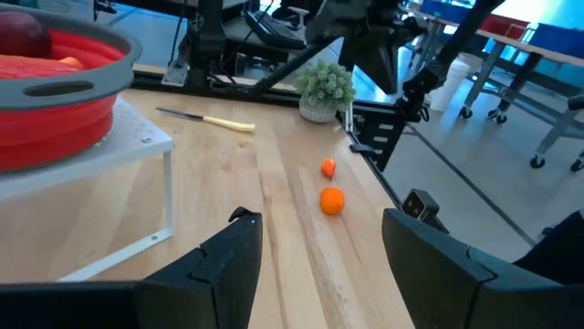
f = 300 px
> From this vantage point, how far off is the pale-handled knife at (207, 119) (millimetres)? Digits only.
620
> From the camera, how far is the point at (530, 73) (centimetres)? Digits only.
357.7
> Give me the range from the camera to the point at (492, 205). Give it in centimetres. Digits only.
223.8
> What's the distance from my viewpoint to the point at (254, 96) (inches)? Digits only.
29.9
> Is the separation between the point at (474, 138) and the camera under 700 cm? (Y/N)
Y
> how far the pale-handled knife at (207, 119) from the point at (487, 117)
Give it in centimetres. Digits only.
455.4
